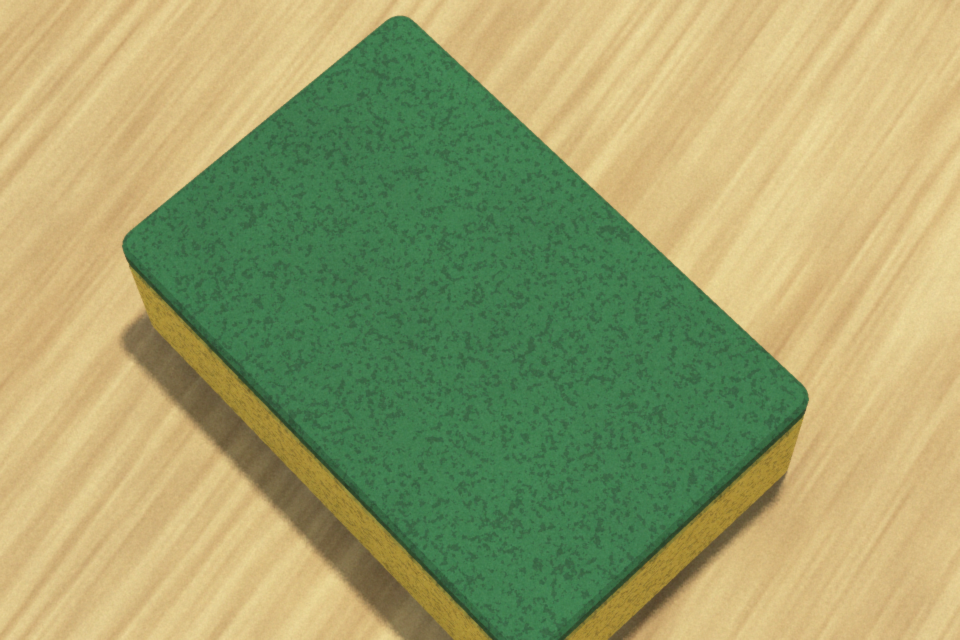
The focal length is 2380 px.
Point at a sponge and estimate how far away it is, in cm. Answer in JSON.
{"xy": [465, 348], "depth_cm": 42.9}
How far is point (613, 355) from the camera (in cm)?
42.8
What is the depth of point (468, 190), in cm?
44.1
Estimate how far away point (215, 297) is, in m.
0.434
